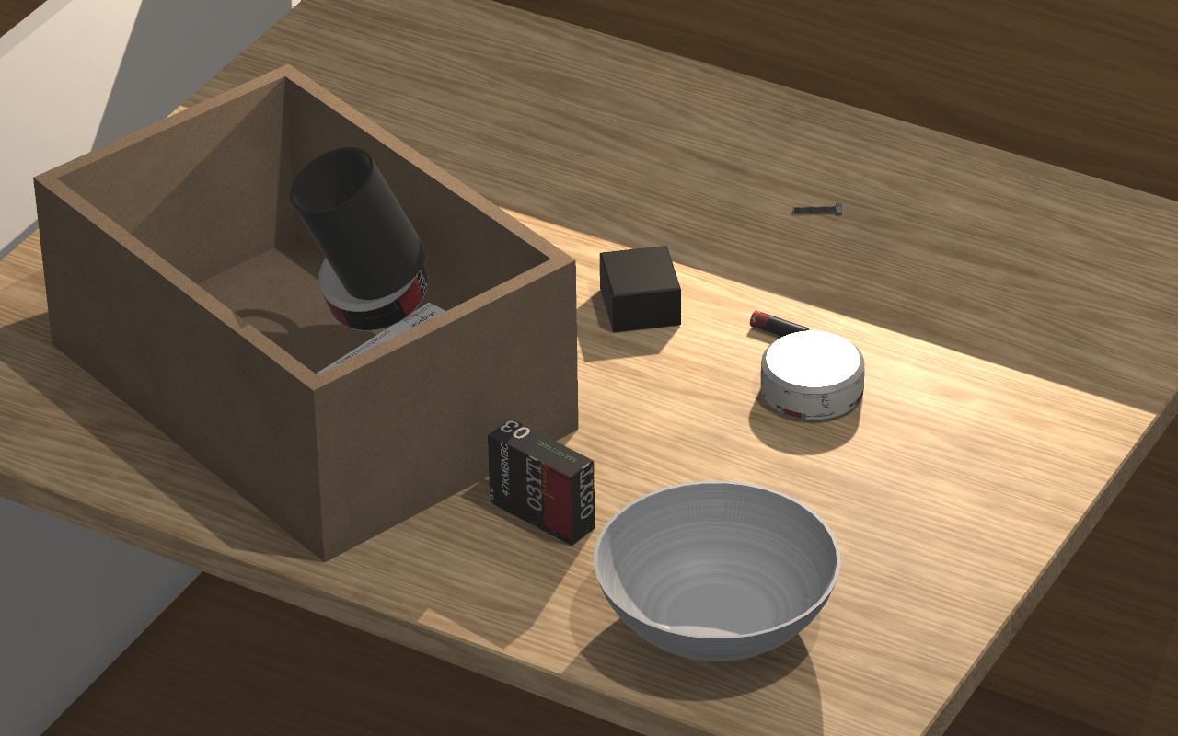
### camera distance: point (x=224, y=60) less than the mug at (x=357, y=223)?
A. No
B. Yes
A.

### What is the distance between the camera and the block at (x=640, y=289)?
A. 3.43 metres
B. 7.04 metres
C. 14.45 metres
A.

### How much distance separates the camera from the can at (x=812, y=375)?
A. 3.34 metres
B. 1.98 metres
C. 1.18 metres
A.

### In three-dimensional space, how far apart are the block at (x=640, y=289) and the can at (x=812, y=375)?
A. 0.18 metres
B. 0.39 metres
A.

### Which is at less depth: point (x=715, y=52) or point (x=452, y=418)?
A. point (x=452, y=418)
B. point (x=715, y=52)
A.

